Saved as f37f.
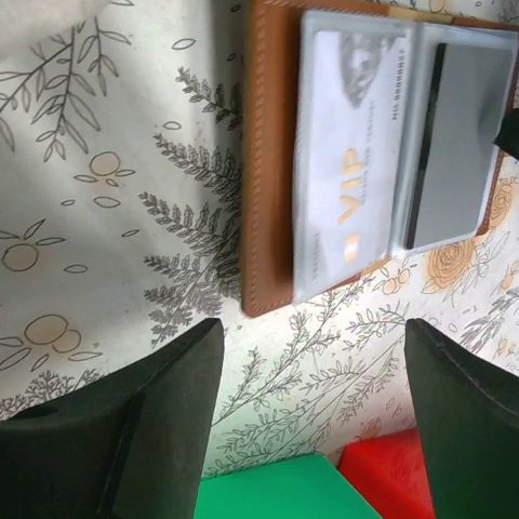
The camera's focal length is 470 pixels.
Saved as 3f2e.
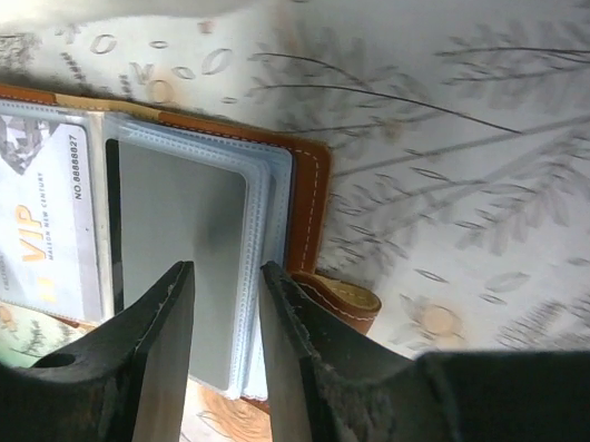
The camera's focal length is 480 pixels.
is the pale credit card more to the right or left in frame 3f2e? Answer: left
